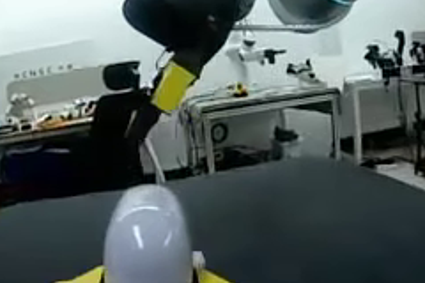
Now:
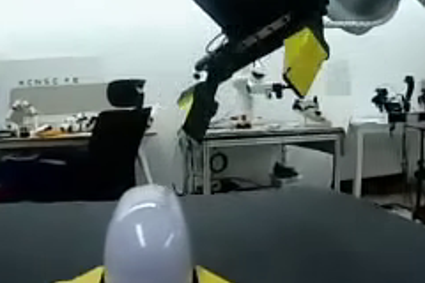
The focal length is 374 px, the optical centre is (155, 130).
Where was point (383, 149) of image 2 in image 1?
[380, 104]
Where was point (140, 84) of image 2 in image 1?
[135, 65]
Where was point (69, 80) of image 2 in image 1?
[64, 67]
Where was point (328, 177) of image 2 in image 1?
[328, 137]
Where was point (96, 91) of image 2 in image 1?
[92, 75]
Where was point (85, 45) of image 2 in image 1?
[75, 31]
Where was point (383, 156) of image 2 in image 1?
[380, 111]
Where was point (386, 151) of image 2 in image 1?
[383, 106]
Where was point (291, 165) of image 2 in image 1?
[290, 128]
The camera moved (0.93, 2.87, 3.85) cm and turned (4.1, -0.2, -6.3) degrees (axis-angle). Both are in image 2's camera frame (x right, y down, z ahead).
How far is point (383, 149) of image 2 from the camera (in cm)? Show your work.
In image 1: (380, 104)
Lens distortion: too large to triangulate
Depth ≈ 317.4 cm
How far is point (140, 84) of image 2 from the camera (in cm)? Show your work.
In image 1: (135, 65)
Lens distortion: small
Without the rotation = (135, 65) rotated by (-4.1, 0.2, 6.3) degrees = (142, 91)
Parallax in y = 91 − 84 = 7 px, too small to triangulate
Depth ≈ 202.0 cm
